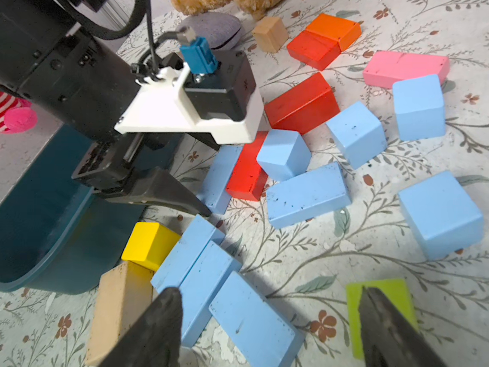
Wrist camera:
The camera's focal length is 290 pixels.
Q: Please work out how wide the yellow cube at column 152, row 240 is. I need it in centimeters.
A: I'd say 3.5 cm.
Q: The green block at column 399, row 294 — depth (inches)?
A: Depth: 5.4 in.
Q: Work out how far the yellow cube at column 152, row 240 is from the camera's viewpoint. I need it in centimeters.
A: Looks like 23.3 cm.
